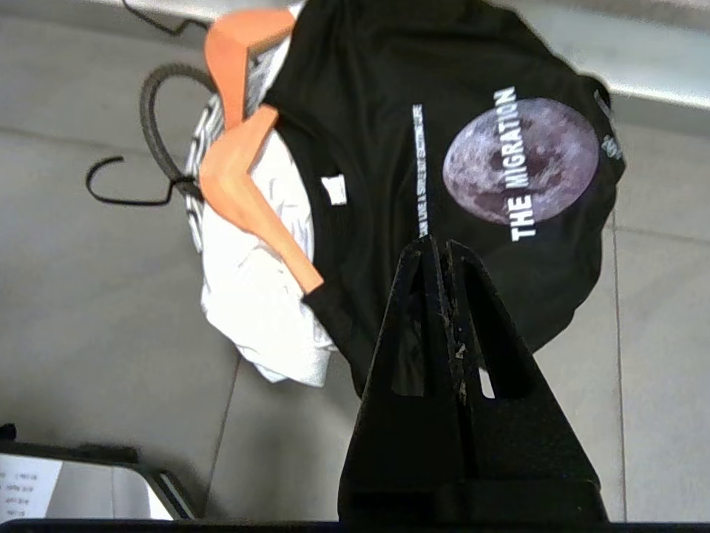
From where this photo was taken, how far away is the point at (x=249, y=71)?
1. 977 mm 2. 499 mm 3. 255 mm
2. 499 mm
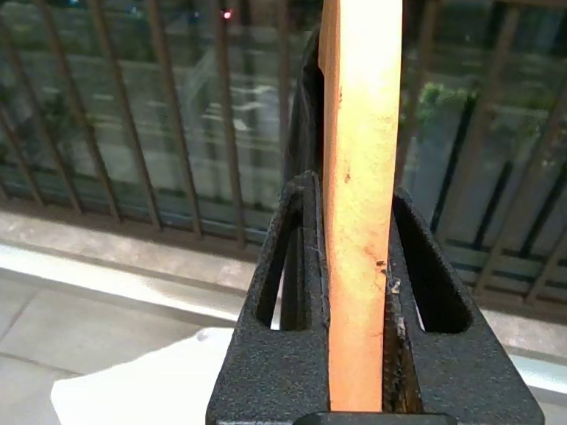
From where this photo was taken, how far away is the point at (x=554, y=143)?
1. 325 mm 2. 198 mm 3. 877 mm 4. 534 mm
3. 877 mm
